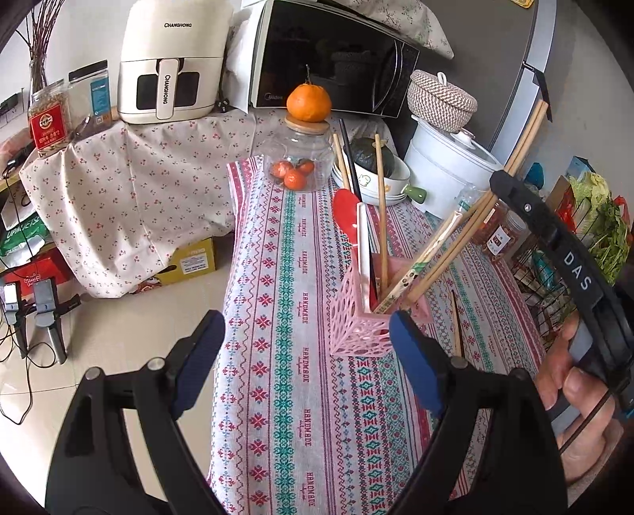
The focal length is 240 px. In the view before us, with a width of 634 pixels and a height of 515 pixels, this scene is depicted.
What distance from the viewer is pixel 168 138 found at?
0.401 m

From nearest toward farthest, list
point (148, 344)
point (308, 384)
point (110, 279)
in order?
point (308, 384)
point (110, 279)
point (148, 344)

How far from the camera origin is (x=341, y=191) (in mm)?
199

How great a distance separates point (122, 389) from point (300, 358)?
0.210m

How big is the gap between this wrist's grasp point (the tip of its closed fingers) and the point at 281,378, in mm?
137

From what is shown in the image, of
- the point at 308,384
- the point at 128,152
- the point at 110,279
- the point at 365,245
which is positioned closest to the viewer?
the point at 365,245

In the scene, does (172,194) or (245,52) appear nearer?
(245,52)

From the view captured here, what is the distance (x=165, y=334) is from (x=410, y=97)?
803 millimetres

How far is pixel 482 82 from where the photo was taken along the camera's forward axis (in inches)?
18.10

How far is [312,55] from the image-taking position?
1.254 feet

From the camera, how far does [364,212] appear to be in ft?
0.643

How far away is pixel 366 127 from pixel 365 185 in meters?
0.338

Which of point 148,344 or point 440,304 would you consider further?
point 148,344

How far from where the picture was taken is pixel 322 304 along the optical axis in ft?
0.975

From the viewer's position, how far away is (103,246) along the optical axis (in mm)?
395

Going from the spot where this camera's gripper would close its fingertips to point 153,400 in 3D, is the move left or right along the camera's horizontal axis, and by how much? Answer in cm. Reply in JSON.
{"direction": "left", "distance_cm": 4.6}

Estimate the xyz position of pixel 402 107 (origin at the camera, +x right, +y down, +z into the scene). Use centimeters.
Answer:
(29.9, -44.0, 61.9)

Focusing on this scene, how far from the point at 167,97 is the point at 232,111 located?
0.184m

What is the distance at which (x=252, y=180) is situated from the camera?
48.3cm

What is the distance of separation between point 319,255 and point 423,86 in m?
0.415

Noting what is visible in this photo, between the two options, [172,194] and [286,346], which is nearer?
[286,346]

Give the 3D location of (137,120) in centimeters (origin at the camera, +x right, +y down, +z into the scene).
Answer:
(-33.8, -25.9, 35.1)

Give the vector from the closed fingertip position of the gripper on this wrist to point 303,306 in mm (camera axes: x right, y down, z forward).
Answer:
(-3, 34, 160)

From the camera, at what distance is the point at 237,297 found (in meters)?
0.283

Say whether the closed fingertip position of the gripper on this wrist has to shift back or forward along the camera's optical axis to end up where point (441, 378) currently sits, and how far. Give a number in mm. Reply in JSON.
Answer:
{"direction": "back", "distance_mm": 68}

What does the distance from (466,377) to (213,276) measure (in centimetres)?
66.6

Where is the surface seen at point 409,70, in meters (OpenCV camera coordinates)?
(0.286, -0.494, 0.493)
